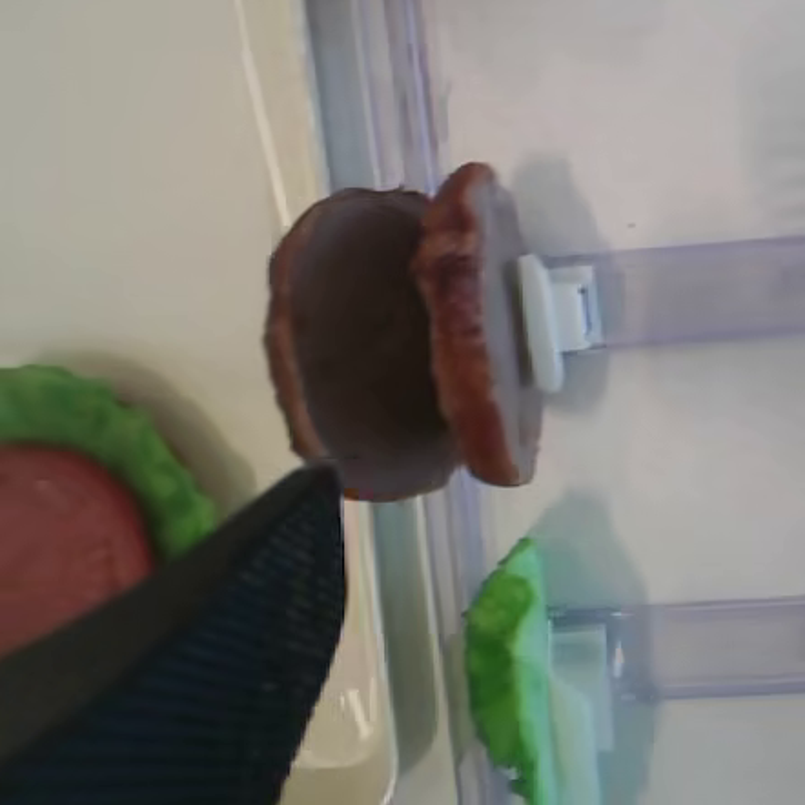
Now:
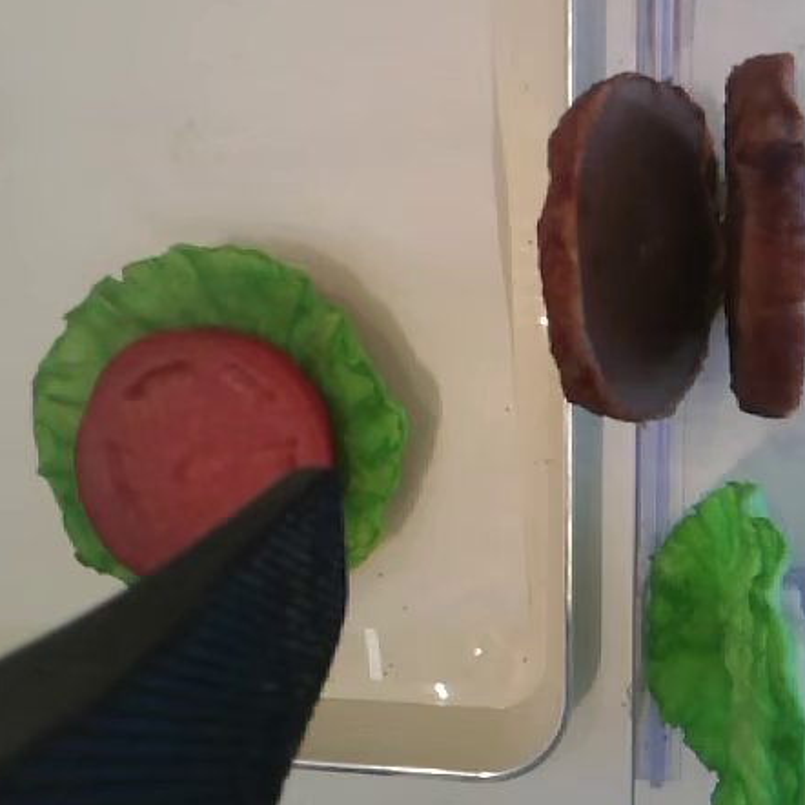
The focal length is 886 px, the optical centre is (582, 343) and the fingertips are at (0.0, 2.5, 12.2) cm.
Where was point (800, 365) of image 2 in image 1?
[502, 443]
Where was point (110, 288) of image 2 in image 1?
out of view
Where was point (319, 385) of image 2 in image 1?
[130, 486]
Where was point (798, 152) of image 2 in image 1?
[463, 264]
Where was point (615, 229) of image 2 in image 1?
[342, 334]
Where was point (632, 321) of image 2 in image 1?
[375, 412]
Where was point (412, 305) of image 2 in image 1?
[219, 400]
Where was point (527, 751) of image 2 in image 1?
out of view
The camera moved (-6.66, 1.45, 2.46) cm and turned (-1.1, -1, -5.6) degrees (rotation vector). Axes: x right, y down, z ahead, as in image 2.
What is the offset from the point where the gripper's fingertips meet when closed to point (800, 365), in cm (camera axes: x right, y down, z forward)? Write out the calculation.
Same point in image 1: (502, 443)
Lens distortion: small
With the camera's turn undone = (502, 443) rotated by (1.1, 1, 5.6) degrees = (509, 418)
Parallax in x = 509 - 800 = -291 px
Pixels from centre = 509 - 582 = -73 px
Depth = (focal length * move right - pixels from centre * move ahead) / parallax = (886 * (-6.66) - (-73) * 2.46) / (-291) = (-5900.76 - (-179.58)) / (-291) = -5721.18 / (-291) = 19.7 cm
Right of the camera = (x - centre x) * depth / focal length = (800 - 582) * 19.7 / 886 = 4.8 cm
Down from the camera = (y - centre y) * depth / focal length = (365 - 343) * 19.7 / 886 = 0.5 cm
From the fingertips = (right, down, depth) - fingertips = (4.8, 0.5, 19.7) - (0.0, 2.5, 12.2) = (4.8, -2.0, 7.5) cm
Between the fingers? no
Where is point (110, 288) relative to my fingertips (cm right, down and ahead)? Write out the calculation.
Same point in image 1: out of view, so can't triangulate
Estimated depth ≈ 27.8 cm
Right of the camera = (x - centre x) * depth / focal length = (110 - 582) * 27.8 / 886 = -14.8 cm
Down from the camera = (y - centre y) * depth / focal length = (288 - 343) * 27.8 / 886 = -1.7 cm
From the fingertips = (right, down, depth) - fingertips = (-14.8, -1.7, 27.8) - (0.0, 2.5, 12.2) = (-14.8, -4.2, 15.6) cm
Between the fingers? no
